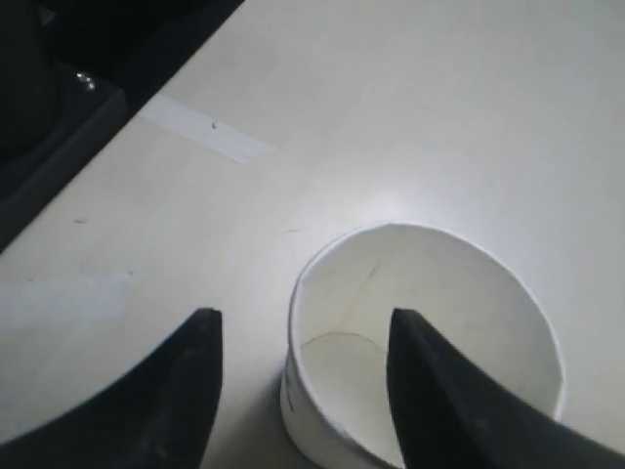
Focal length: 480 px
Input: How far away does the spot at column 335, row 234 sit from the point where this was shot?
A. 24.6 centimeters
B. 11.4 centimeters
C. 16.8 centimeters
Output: A. 24.6 centimeters
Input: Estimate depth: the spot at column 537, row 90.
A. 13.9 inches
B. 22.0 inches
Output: A. 13.9 inches
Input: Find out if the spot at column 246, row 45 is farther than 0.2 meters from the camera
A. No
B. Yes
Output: B. Yes
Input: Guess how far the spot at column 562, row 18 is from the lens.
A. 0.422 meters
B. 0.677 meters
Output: A. 0.422 meters
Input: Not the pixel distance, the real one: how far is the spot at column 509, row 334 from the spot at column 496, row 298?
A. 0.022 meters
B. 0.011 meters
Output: B. 0.011 meters
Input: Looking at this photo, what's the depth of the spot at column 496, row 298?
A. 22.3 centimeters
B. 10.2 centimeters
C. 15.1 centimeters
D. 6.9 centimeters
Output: C. 15.1 centimeters
